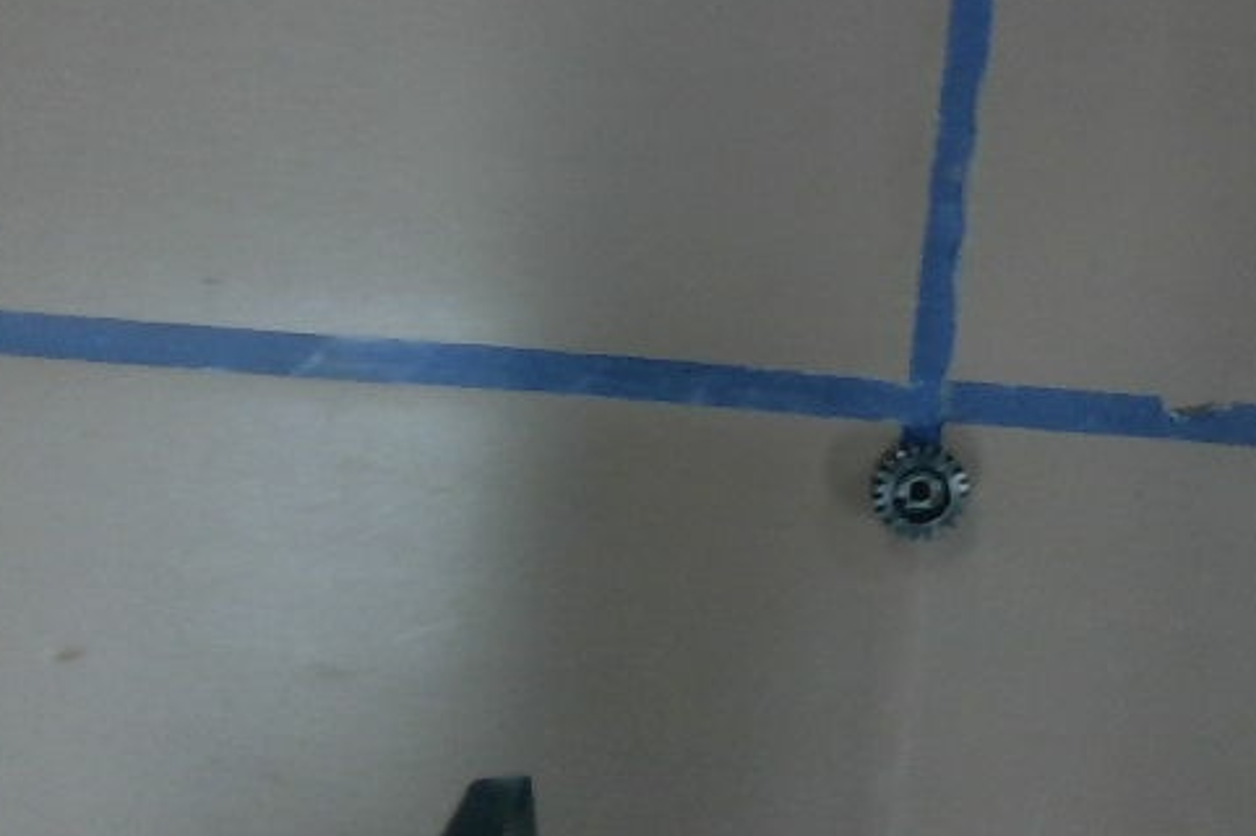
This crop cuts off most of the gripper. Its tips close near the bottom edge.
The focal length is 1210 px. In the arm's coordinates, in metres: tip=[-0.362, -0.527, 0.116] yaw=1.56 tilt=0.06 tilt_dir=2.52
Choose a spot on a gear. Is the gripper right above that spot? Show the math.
Gear: at (918, 488)
Spot straight below the gripper: (840, 576)
Error right in the image ≈ 0.019 m
Error up in the image ≈ 0.022 m
Image right, in the arm's axes = (cos(yaw), sin(yaw)) = (cos(1.56), sin(1.56)) = (0.011, 1.000)
Image up, in the arm's axes = (-sin(yaw), cos(yaw)) = (-1.000, 0.011)
Move = error right × image right + error up × image up = 0.019 × (0.011, 1.000) + 0.022 × (-1.000, 0.011) = (-0.022, 0.019) m
Goal = tip + move = (-0.362, -0.527) + (-0.022, 0.019) = (-0.384, -0.508) m
Length of the move = √((-0.022)² + 0.019²) = 0.029 m
Lined up (within 0.02 m)? 0.029 ≥ 0.02, so no
